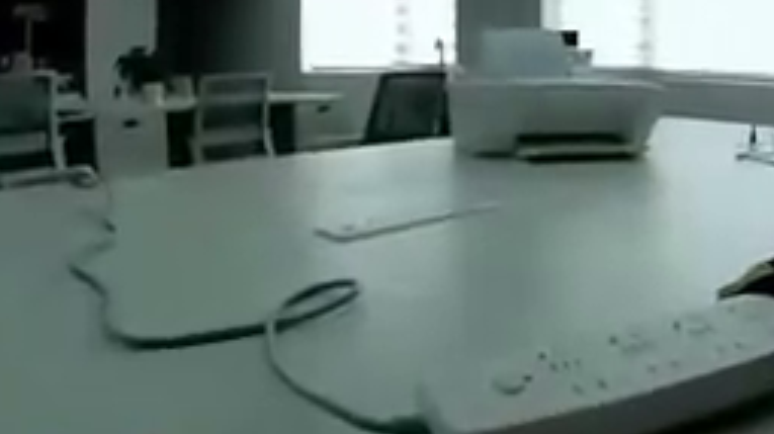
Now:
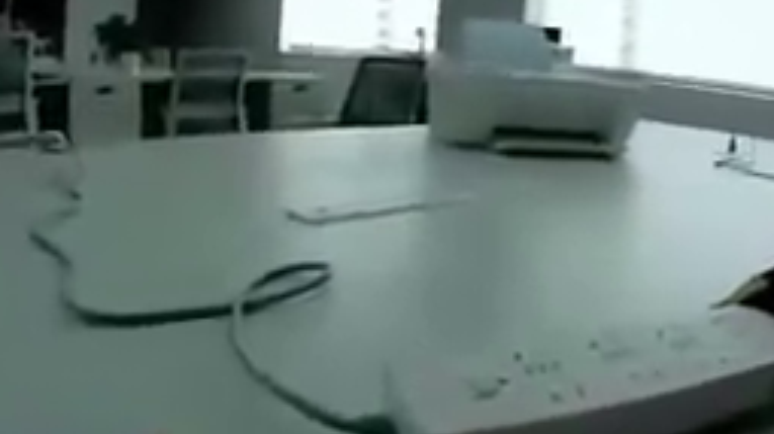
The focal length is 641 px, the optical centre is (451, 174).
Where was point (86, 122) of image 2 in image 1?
[114, 156]
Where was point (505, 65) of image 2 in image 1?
[523, 73]
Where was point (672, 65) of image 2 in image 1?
[690, 61]
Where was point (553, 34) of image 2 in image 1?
[571, 38]
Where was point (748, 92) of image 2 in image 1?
[767, 82]
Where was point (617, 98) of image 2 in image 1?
[636, 98]
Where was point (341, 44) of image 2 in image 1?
[361, 61]
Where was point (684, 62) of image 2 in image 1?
[702, 56]
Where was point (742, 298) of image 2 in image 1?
[751, 285]
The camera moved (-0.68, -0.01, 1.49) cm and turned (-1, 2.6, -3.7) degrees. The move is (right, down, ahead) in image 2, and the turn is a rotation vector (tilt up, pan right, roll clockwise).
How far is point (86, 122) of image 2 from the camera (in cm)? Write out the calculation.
In image 1: (114, 156)
Lens distortion: too large to triangulate
Depth by eye ≈ 269.0 cm
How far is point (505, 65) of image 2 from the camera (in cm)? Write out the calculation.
In image 1: (523, 73)
Lens distortion: small
Corrected for the turn = (523, 73) rotated by (1, -2.6, 3.7) degrees = (501, 66)
Shift in x = 501 − 505 = -4 px, too small to triangulate
Depth by eye ≈ 149.5 cm
